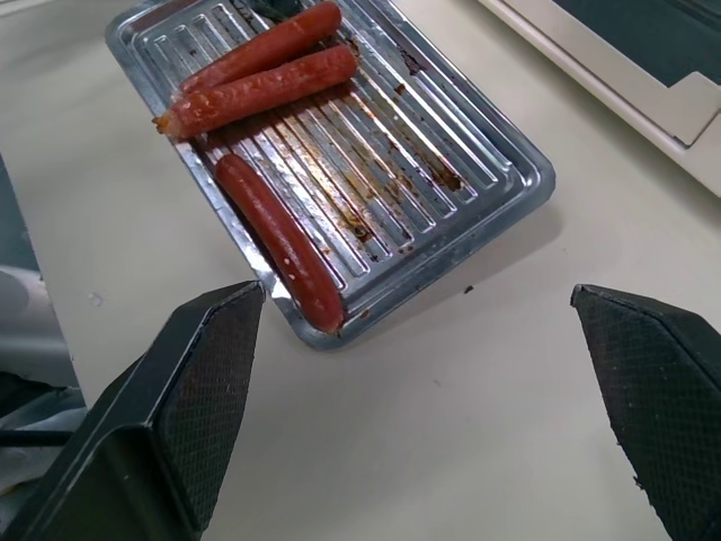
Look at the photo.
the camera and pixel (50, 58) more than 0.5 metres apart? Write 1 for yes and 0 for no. 0
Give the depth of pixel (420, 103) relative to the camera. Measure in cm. I'd say 25.9 centimetres.
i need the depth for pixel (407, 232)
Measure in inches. Its depth is about 8.7 inches.
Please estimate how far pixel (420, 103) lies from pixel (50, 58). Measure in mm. Roughly 251 millimetres.
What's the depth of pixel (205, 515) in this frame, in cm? It's roughly 6.5 centimetres from the lens.
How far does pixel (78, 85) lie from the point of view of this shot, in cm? The depth is 28.0 centimetres.
